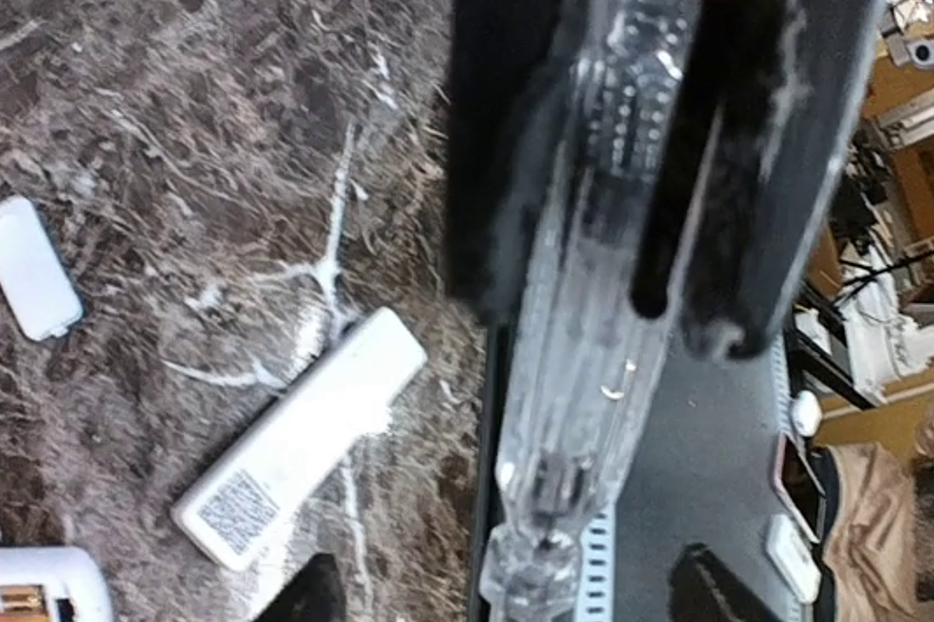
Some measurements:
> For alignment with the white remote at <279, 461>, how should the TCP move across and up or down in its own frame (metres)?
Move 0.095 metres left and 0.085 metres down.
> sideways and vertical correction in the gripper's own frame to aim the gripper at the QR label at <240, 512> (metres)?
Move the gripper 0.106 metres left and 0.092 metres down.
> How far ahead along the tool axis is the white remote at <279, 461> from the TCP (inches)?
The white remote at <279, 461> is 4.6 inches ahead.
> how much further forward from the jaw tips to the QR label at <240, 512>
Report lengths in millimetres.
Still 91 millimetres.
